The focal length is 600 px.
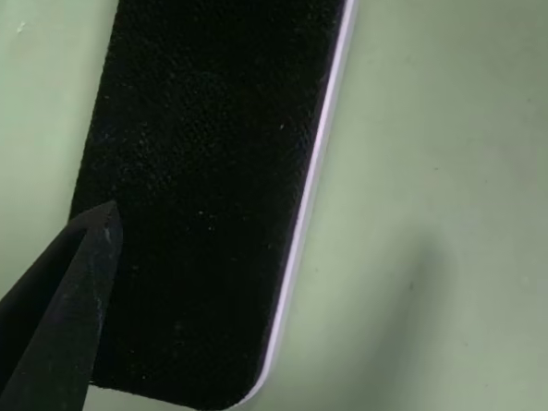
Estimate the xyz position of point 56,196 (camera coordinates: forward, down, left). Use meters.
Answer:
(0.180, -0.003, 0.064)

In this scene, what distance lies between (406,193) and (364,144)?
19 millimetres

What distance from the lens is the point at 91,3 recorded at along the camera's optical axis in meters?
0.19

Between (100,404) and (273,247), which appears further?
(100,404)

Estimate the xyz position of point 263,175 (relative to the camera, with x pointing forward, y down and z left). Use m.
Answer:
(0.147, -0.007, 0.002)

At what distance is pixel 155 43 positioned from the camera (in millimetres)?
151

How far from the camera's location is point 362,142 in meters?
0.18

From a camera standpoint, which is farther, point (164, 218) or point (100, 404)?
point (100, 404)

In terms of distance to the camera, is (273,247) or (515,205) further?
(515,205)

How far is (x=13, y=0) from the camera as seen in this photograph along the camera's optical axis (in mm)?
187

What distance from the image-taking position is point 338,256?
17.3 cm

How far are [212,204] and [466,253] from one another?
0.08 metres

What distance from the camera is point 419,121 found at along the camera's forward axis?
17.6 centimetres

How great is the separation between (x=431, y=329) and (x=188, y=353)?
0.233 ft

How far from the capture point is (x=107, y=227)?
0.11 meters

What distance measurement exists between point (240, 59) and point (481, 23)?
0.08m

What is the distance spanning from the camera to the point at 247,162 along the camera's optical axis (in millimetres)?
147

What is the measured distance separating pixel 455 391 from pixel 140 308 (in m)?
0.09

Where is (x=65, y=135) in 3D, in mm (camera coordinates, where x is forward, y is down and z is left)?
(182, -21, 62)

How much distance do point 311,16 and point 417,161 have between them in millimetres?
53

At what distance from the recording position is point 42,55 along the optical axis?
18.5 centimetres
